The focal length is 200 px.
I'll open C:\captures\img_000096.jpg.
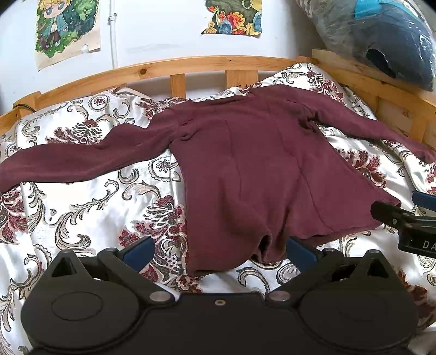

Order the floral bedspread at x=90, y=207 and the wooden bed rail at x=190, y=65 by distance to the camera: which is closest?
floral bedspread

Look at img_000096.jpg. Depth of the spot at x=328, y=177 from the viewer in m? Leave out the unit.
0.333

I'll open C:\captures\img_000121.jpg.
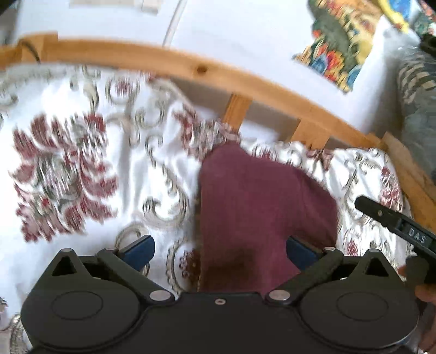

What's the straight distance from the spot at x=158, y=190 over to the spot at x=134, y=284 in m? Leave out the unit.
0.230

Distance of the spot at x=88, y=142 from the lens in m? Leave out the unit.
0.232

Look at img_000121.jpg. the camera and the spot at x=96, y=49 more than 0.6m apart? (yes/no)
no

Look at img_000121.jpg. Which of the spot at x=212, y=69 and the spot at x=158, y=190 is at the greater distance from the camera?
spot at x=212, y=69

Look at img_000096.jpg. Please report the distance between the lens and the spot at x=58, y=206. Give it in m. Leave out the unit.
0.250

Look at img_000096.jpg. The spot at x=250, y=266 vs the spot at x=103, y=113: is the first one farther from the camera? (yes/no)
no

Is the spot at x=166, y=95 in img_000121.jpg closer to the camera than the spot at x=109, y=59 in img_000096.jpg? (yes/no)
yes

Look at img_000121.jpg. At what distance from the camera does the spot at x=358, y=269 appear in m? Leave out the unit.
0.067

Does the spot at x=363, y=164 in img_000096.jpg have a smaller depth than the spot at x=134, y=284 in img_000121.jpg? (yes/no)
no

